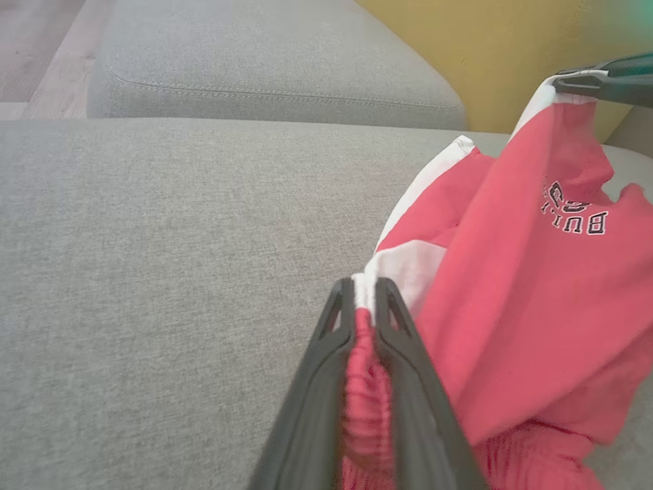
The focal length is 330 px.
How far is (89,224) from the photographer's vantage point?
17.9 centimetres

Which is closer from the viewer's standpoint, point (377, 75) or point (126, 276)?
point (126, 276)

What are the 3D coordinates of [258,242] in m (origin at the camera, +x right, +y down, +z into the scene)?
(-0.036, -0.001, 0.185)

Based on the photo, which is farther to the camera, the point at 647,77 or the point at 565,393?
the point at 647,77

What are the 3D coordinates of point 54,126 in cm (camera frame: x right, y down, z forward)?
(-19.1, -8.3, 25.2)

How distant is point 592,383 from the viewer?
11.6 centimetres

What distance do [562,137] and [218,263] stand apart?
24.7 cm

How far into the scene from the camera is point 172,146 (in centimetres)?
25.0

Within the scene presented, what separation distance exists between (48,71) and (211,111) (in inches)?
38.71

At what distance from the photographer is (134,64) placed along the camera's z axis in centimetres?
41.1

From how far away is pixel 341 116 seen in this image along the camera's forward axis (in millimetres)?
472

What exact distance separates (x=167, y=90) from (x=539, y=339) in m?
0.441

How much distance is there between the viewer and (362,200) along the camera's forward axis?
0.227 m

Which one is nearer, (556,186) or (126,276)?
(126,276)

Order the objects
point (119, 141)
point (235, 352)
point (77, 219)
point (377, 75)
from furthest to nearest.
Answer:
1. point (377, 75)
2. point (119, 141)
3. point (77, 219)
4. point (235, 352)

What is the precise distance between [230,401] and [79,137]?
8.76 inches

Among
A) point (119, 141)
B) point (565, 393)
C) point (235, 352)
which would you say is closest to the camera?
point (565, 393)

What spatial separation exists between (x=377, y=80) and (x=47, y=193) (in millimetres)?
438

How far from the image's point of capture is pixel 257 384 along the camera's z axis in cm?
13.3

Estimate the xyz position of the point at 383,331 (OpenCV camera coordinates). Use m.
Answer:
(0.014, 0.021, 0.081)

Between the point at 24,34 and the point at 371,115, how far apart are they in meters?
1.396

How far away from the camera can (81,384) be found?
0.411ft

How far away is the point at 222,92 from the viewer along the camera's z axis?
421mm
